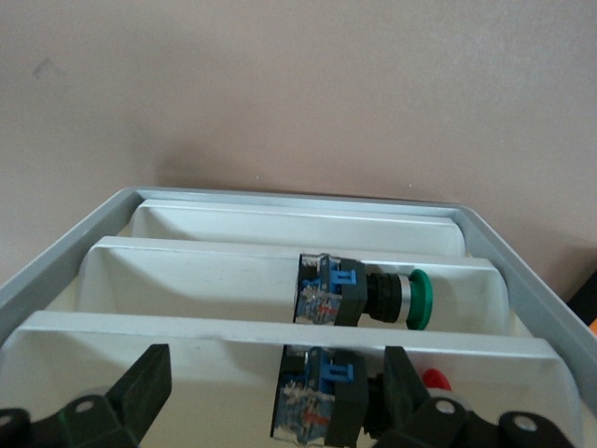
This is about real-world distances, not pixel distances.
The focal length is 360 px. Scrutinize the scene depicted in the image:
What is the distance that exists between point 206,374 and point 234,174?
0.555 feet

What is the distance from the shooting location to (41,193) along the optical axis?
1.034ft

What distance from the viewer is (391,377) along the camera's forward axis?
13.8cm

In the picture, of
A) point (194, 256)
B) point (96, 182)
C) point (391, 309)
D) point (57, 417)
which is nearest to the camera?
point (57, 417)

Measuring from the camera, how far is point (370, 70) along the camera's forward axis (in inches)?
10.03

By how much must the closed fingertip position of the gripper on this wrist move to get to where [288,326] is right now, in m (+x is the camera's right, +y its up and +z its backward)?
(0.004, 0.016, -0.006)

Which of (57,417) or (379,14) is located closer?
(57,417)

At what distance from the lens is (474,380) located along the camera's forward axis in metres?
0.17

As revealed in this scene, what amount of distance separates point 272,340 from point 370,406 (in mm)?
50

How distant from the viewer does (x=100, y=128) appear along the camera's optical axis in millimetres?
285

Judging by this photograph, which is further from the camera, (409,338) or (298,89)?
(298,89)

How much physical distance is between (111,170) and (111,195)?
2.4 centimetres

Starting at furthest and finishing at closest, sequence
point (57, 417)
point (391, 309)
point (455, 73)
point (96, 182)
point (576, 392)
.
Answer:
point (96, 182) > point (455, 73) > point (391, 309) > point (576, 392) > point (57, 417)

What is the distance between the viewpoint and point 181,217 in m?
0.28

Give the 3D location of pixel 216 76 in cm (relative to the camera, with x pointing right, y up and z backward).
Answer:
(-6.2, 11.1, -26.2)

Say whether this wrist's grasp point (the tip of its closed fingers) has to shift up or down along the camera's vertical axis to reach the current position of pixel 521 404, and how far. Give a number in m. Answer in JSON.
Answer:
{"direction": "down", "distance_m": 0.022}

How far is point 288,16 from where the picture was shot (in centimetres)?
24.2

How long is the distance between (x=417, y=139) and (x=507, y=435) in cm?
22.1

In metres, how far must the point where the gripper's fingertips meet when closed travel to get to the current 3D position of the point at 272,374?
0.01

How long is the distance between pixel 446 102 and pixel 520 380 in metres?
0.19

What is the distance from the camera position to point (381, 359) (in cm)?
16.4

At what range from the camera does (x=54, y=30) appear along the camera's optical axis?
0.25 m

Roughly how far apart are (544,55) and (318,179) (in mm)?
178

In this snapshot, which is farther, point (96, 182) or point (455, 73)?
point (96, 182)

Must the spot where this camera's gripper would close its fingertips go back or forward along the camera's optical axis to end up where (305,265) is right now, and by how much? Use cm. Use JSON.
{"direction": "forward", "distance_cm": 4.5}

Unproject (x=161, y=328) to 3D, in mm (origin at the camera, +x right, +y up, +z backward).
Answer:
(-64, -46, -164)

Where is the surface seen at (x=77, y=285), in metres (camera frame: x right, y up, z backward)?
(-0.129, -0.033, -0.207)
